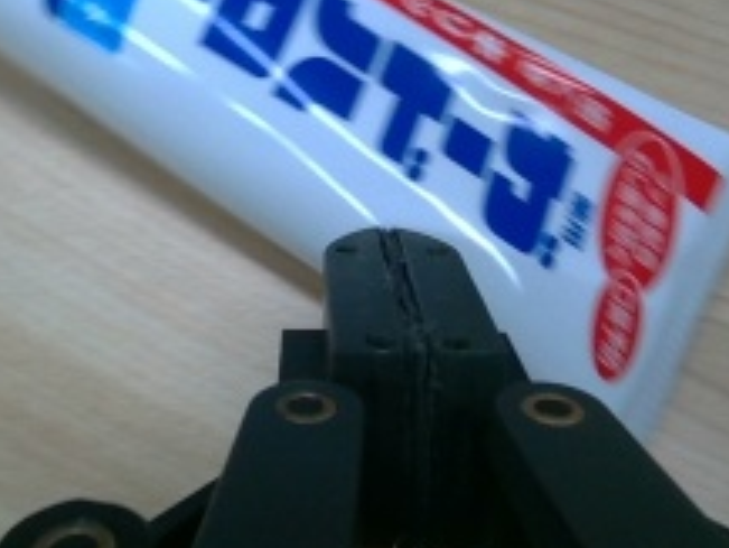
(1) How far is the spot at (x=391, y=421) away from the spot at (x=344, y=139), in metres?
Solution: 0.05 metres
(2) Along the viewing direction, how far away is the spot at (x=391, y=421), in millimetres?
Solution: 78 millimetres
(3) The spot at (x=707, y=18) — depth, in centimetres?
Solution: 14 centimetres
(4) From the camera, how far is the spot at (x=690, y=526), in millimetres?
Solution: 57 millimetres
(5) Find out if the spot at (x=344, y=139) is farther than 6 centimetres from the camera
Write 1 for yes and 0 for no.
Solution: 1
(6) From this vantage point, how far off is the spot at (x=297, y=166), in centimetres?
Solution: 11 centimetres
